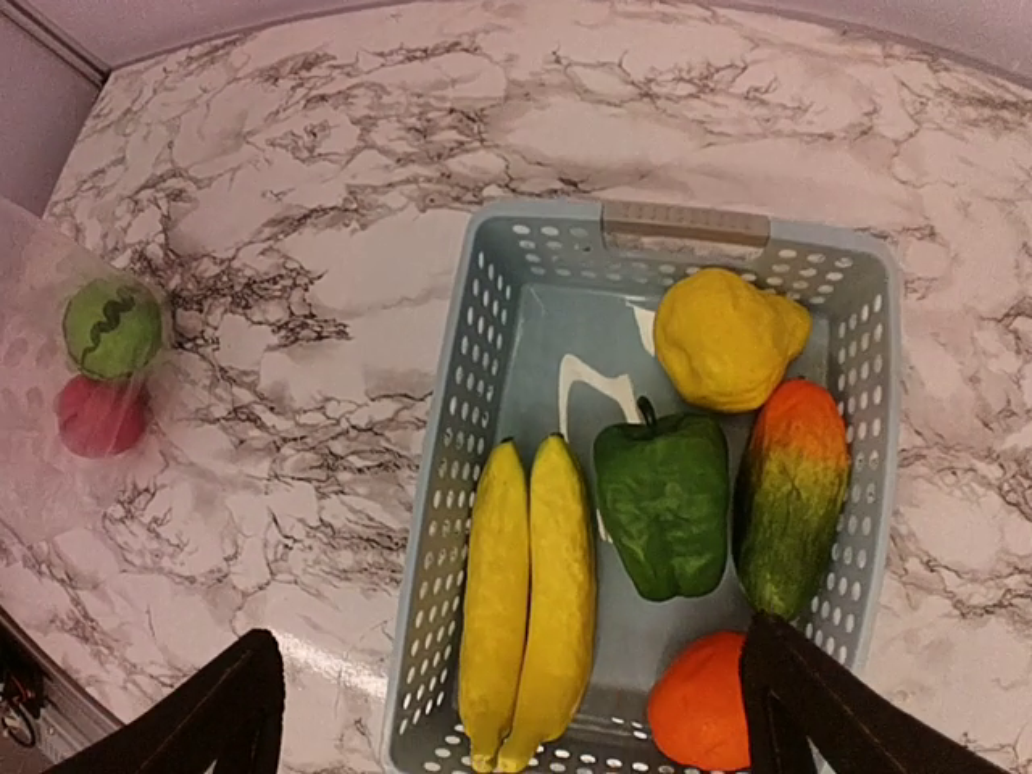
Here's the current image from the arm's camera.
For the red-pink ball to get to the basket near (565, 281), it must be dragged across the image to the right.
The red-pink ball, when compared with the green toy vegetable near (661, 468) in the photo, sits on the left.
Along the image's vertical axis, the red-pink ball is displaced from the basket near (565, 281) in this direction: down.
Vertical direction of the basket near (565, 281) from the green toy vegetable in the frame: up
